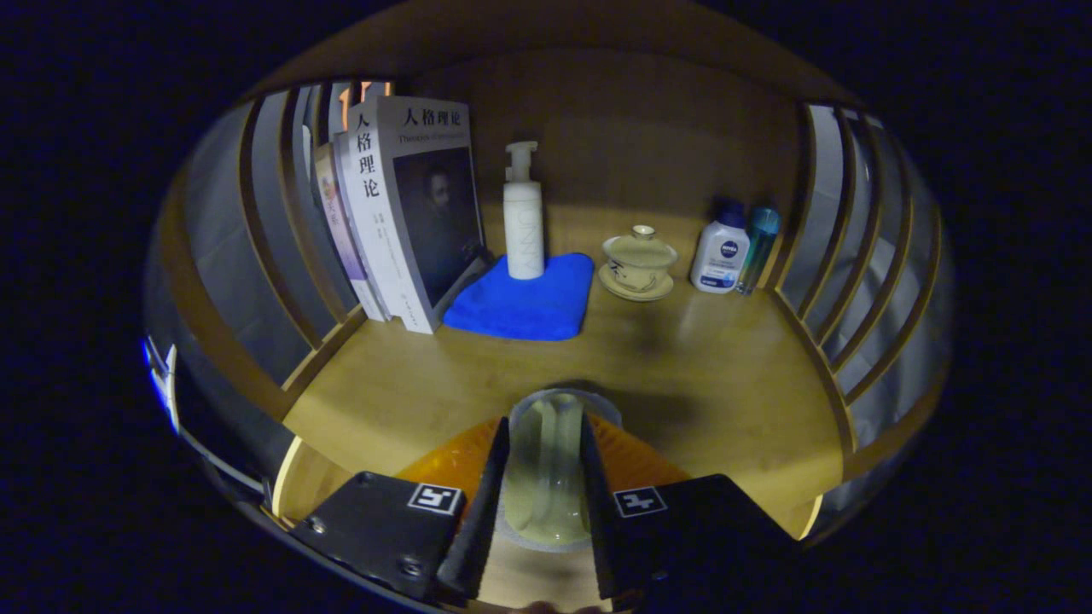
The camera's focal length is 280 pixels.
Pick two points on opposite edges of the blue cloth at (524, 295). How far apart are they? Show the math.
Real span: about 12.9 cm
Endpoints: (460, 294), (587, 297)
Apparent span = sqrt((587 - 460)^2 + (297 - 294)^2) = 127 px
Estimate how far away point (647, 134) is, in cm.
22.5
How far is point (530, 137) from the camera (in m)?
0.25
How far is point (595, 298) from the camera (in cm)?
30.3
